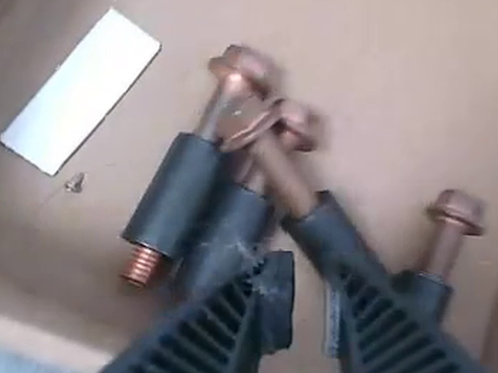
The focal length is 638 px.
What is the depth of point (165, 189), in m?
0.175
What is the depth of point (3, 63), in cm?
18.1
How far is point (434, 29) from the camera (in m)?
0.236
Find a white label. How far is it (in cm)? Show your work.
Pixel: (81, 91)
Opposite edges: (24, 160), (138, 26)
Apparent size = √((138 − 24)² + (160 − 26)²) = 176 px
True size ≈ 5.1 cm
Distance from the camera = focal length × true size / apparent size = 638 × 5.1 / 176 = 18.5 cm
